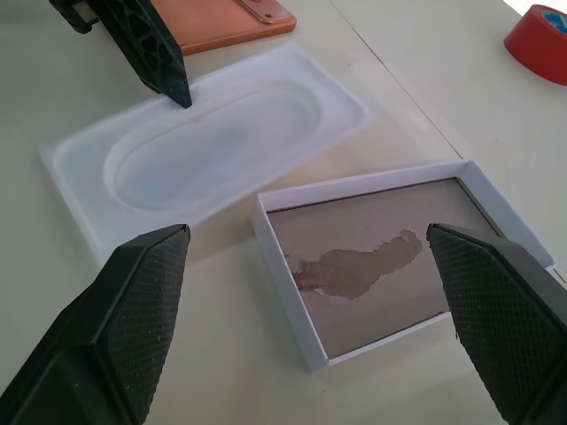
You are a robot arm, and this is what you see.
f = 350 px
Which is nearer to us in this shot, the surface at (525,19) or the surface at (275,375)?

Should be the surface at (275,375).

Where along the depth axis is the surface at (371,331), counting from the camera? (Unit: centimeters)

Depth: 19.6 cm.

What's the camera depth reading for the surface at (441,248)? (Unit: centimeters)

Looks like 9.4 cm.

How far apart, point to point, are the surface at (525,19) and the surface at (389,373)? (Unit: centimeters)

It comes to 50.5 cm.

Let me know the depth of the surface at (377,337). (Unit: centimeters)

Estimated at 19.5 cm.

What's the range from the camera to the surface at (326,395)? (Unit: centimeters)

That's 17.3 cm.

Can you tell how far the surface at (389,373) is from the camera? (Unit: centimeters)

Around 18.4 cm.

